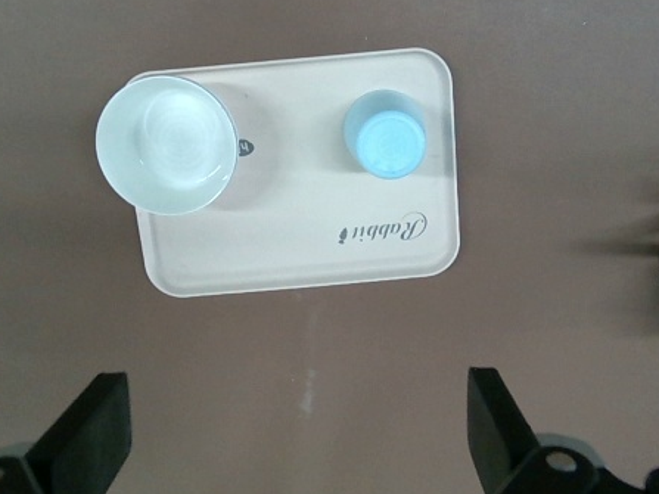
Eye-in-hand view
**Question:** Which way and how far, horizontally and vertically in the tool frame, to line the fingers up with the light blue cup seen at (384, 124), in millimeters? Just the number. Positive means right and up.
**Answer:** (46, 68)

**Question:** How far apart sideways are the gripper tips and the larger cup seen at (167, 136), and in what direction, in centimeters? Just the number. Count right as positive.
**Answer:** -14.6

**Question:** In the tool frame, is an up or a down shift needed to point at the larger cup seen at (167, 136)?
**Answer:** up

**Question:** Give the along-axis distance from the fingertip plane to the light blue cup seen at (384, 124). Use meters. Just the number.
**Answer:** 0.290

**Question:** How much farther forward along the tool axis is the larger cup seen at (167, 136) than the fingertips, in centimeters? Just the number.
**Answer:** 36.2

